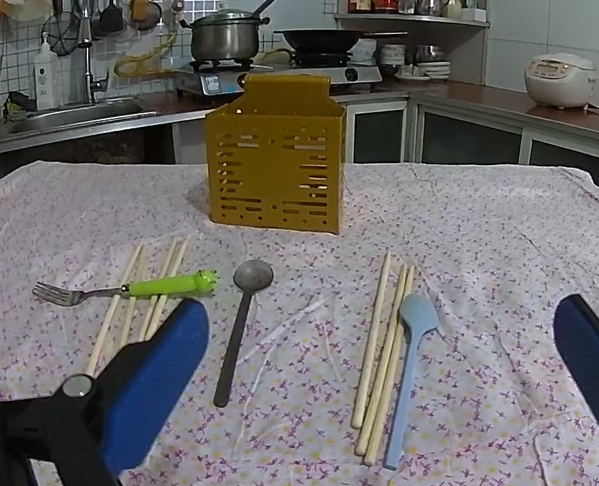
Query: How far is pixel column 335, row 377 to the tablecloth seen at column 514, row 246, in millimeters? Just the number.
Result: 267
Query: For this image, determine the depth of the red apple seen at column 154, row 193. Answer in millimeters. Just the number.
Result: not in the image
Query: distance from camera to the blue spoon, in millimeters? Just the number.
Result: 274
